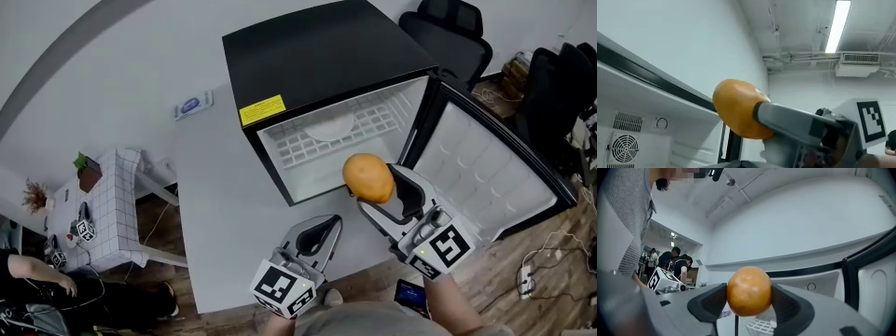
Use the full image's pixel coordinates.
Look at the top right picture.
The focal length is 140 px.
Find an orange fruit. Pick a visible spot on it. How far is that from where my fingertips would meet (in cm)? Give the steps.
Where the fingertips would meet: pixel (747, 154), depth ≈ 11.0 cm
Orange fruit: pixel (738, 110), depth ≈ 15.2 cm
Forward = object depth - fingertip depth = 15.2 - 11.0 = 4.2 cm
Right of the fingertips ≈ -0.7 cm
Down from the fingertips ≈ -3.2 cm
Distance = sqrt(forward^2 + right^2 + down^2) = sqrt(4.2^2 + (-0.7)^2 + (-3.2)^2) = 5.3 cm
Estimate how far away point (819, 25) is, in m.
2.451
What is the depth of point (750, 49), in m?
2.699
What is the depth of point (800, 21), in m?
2.487
